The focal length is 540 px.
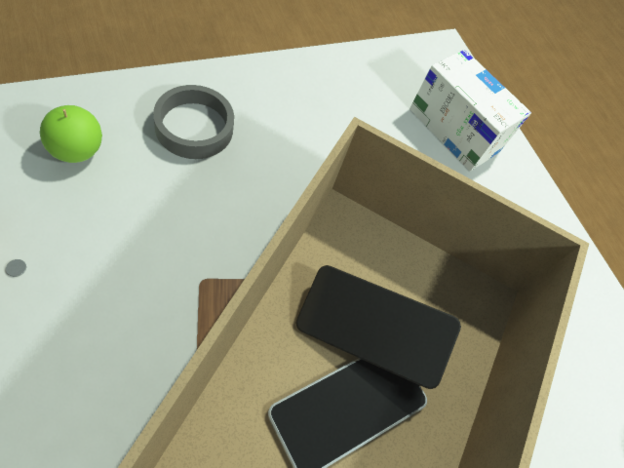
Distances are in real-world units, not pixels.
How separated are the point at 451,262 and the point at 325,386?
0.701 ft

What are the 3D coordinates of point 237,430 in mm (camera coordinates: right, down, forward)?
(-68, 179, 489)

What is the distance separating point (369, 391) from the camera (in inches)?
20.49

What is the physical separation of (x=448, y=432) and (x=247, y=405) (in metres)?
0.198

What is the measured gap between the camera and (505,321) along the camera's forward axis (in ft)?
1.953

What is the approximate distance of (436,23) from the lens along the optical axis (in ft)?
7.026

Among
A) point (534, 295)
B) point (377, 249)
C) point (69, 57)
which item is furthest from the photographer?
point (69, 57)

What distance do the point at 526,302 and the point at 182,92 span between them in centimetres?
45.8

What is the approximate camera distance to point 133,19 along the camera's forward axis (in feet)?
6.050

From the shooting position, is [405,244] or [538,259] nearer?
[538,259]

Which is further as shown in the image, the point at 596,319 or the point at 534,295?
the point at 596,319

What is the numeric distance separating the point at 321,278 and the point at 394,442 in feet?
0.562

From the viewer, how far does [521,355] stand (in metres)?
0.511

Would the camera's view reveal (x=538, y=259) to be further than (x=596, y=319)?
No

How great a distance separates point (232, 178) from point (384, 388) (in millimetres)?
286

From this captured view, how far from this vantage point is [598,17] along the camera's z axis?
2.378 metres

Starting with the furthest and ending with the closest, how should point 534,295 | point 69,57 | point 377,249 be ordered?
point 69,57 → point 377,249 → point 534,295

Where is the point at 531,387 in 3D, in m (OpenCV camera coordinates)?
(0.186, 0.130, 0.453)

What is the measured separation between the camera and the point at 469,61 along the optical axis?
2.214 feet

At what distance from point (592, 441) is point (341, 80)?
52.0cm

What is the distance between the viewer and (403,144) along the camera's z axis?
0.535m

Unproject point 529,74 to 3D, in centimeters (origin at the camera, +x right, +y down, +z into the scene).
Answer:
(85.3, -62.4, 210.2)

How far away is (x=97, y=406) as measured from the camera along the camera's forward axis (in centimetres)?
48.0
